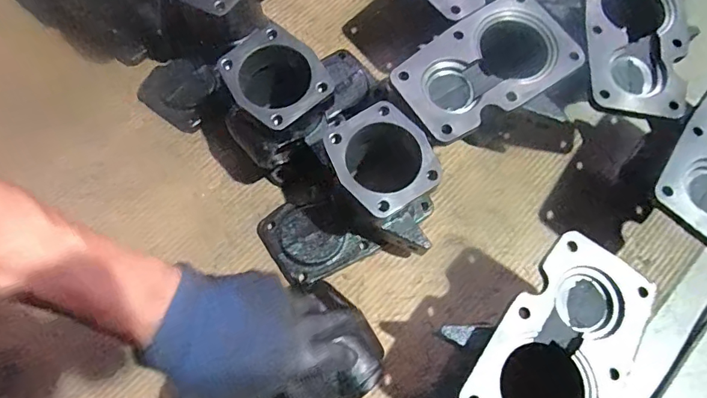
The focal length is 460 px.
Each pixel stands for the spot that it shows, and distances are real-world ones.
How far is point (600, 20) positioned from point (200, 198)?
19.12 inches

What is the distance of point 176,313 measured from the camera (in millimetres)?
306

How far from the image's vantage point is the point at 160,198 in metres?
0.542

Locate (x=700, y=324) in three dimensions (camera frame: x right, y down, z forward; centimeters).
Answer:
(39.0, 14.2, 52.2)

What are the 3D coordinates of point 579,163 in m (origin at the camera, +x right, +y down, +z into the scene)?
(0.281, -0.044, 0.577)

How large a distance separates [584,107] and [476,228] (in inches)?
8.95

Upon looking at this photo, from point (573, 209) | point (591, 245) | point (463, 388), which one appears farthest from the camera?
point (573, 209)

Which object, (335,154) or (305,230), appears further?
(305,230)

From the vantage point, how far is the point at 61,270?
270 millimetres

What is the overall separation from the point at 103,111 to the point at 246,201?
0.217 meters

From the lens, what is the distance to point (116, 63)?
1.943ft

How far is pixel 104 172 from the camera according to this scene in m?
0.547

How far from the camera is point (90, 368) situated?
491 mm

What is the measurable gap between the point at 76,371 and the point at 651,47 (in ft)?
2.312

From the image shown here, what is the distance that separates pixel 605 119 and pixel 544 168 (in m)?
0.115

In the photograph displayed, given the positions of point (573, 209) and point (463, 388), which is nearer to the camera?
point (463, 388)

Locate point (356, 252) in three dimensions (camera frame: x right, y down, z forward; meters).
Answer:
(0.004, 0.061, 0.524)

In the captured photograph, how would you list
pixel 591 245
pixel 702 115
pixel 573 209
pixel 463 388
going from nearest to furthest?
pixel 463 388 < pixel 591 245 < pixel 702 115 < pixel 573 209

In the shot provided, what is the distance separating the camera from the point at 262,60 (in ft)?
1.610

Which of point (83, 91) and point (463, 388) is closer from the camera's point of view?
point (463, 388)

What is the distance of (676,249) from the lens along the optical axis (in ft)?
1.811

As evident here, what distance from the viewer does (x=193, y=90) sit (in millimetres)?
573

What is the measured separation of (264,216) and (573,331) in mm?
344
